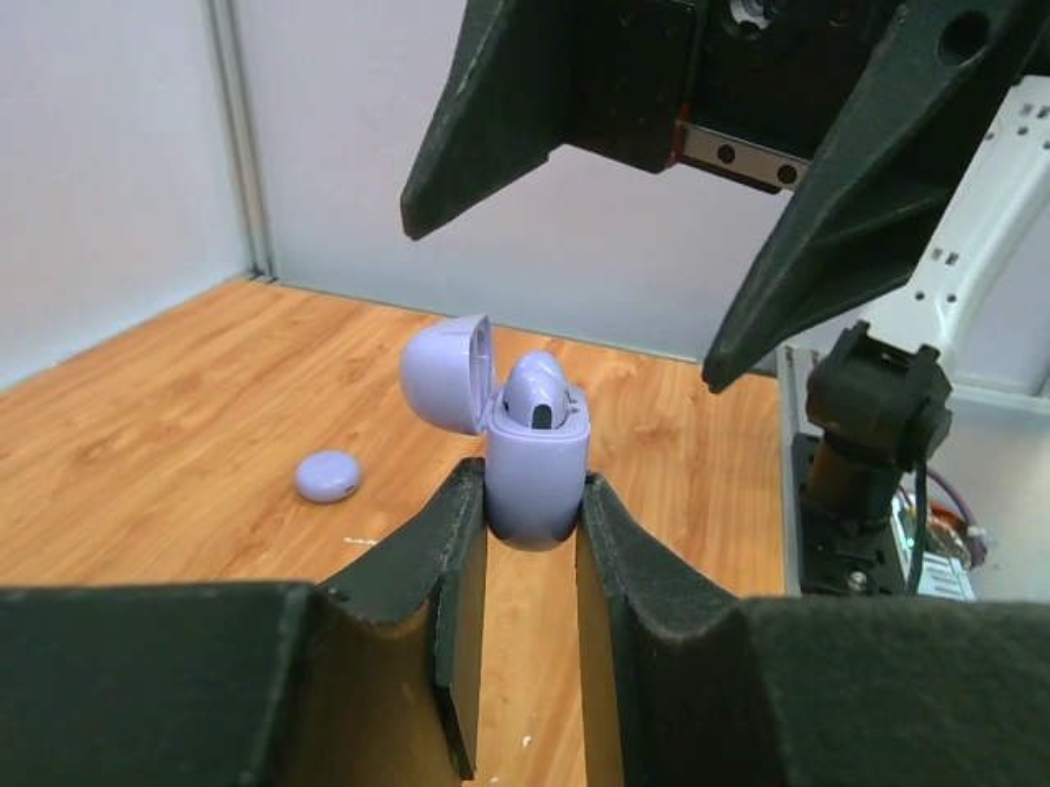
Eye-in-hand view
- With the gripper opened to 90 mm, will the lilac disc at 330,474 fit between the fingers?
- Yes
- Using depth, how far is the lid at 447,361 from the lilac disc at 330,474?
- 403 mm
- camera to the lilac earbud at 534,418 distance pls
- 120 mm
